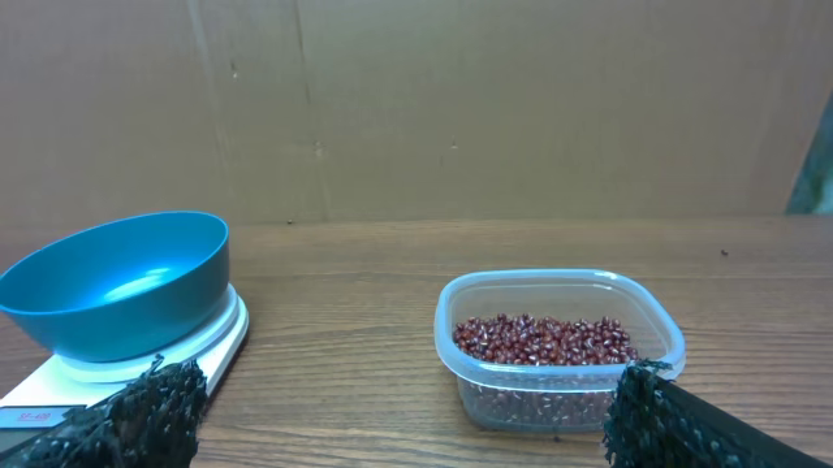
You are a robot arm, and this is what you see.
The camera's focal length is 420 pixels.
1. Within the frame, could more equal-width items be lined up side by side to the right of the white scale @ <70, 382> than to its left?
yes
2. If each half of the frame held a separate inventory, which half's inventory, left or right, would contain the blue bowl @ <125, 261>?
left
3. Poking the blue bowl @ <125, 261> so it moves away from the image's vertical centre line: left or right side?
right
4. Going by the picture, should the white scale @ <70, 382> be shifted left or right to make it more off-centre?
left
